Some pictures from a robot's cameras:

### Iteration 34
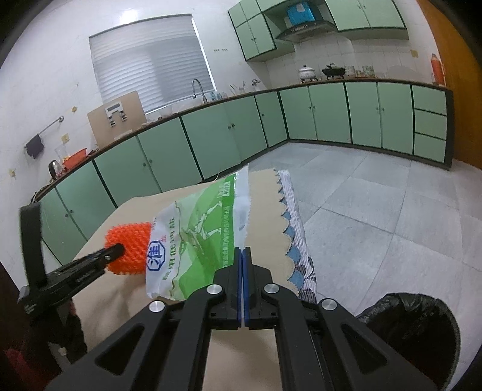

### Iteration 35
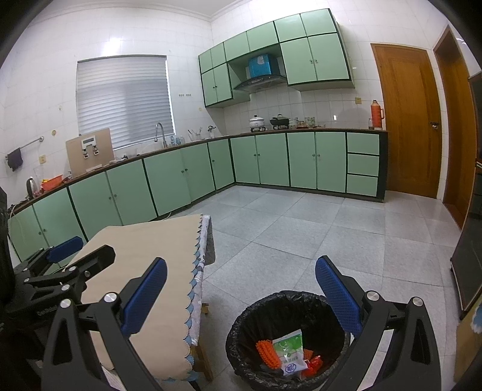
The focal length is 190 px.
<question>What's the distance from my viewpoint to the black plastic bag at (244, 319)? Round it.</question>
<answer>19 inches.</answer>
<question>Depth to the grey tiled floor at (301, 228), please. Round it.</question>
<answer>58 inches.</answer>
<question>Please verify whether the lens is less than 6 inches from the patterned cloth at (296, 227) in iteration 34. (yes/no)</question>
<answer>No.</answer>
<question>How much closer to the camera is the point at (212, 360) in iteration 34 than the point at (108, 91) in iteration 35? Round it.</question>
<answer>57 inches.</answer>
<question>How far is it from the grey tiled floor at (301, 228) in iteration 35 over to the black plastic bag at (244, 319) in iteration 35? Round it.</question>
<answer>44 inches.</answer>
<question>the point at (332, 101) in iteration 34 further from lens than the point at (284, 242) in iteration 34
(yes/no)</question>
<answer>Yes.</answer>
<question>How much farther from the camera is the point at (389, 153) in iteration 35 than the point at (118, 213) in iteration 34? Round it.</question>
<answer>49 inches.</answer>
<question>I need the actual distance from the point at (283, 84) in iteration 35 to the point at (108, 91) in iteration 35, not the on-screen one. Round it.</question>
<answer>98 inches.</answer>
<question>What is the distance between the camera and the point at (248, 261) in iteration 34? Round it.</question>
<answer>4 inches.</answer>
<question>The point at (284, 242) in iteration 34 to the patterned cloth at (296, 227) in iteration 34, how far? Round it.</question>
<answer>1 inch.</answer>
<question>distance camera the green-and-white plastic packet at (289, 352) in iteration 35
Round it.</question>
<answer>18 inches.</answer>
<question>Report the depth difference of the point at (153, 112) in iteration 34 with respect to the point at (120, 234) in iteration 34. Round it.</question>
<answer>58 inches.</answer>
